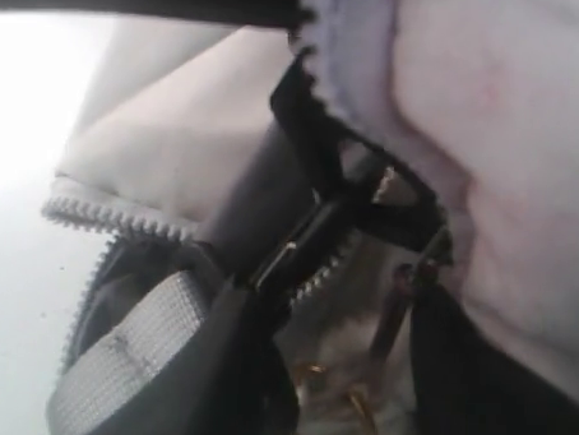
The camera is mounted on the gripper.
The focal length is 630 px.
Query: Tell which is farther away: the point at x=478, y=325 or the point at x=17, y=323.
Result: the point at x=17, y=323
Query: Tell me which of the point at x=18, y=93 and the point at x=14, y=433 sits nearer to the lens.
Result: the point at x=14, y=433
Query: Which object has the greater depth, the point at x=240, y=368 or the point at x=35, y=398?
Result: the point at x=35, y=398
